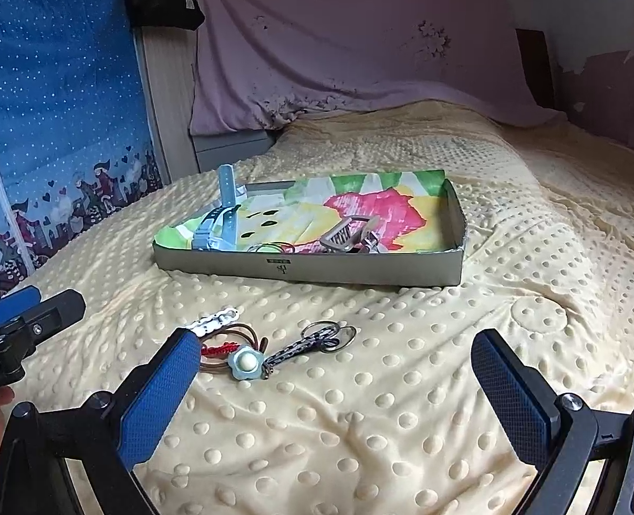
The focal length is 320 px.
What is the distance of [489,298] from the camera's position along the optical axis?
232mm

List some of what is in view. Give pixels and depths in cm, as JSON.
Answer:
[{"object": "round pale-blue flower charm", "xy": [244, 364], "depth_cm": 19.8}]

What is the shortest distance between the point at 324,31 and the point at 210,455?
1.763m

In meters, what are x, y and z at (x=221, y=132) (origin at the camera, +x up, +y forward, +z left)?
(0.577, 1.385, 0.450)

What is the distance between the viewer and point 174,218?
50.6 centimetres

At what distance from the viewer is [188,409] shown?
179 millimetres

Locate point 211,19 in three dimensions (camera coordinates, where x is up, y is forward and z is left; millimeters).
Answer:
(1286, 1345, 601)

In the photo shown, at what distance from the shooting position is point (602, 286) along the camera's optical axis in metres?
0.223

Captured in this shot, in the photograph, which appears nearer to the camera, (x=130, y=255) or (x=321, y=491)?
(x=321, y=491)

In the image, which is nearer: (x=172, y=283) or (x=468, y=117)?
(x=172, y=283)

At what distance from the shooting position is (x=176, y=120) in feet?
4.478

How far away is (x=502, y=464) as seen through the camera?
0.385 feet

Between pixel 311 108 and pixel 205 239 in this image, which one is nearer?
pixel 205 239

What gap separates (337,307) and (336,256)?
0.141ft

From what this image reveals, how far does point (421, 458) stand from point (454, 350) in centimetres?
7.9

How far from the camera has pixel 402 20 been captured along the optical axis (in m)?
1.271

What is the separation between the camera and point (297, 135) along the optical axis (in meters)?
1.206

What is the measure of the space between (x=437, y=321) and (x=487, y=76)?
1577 mm
